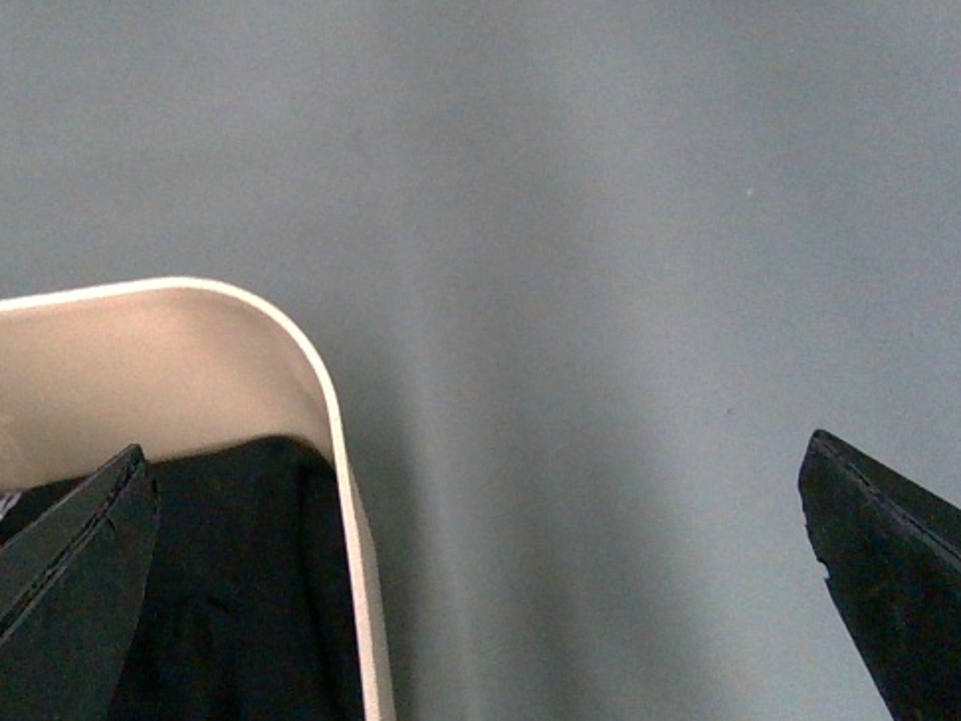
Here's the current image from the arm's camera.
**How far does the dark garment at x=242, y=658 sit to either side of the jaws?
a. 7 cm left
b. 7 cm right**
a. 7 cm left

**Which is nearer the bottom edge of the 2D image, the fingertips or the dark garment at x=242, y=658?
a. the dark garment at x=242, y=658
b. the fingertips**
a. the dark garment at x=242, y=658

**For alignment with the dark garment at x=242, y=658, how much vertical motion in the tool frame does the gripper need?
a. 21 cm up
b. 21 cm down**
b. 21 cm down

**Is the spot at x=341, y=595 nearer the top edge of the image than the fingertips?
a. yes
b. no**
b. no

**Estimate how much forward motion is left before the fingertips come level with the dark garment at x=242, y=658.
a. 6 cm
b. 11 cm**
b. 11 cm

